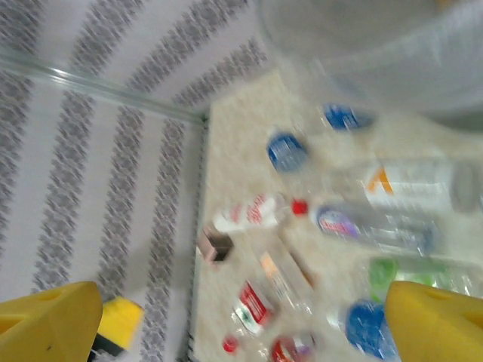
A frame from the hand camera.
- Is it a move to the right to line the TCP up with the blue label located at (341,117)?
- Yes
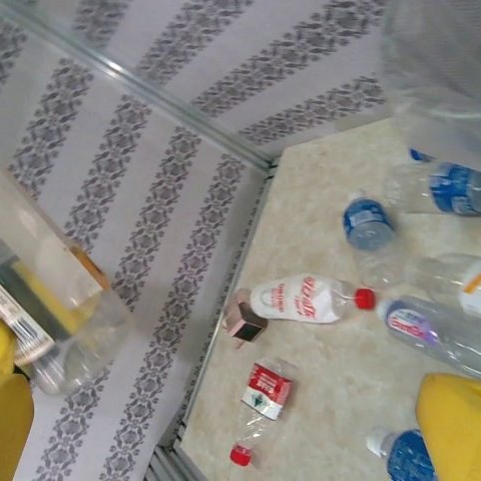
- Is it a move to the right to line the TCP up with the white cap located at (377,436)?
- Yes
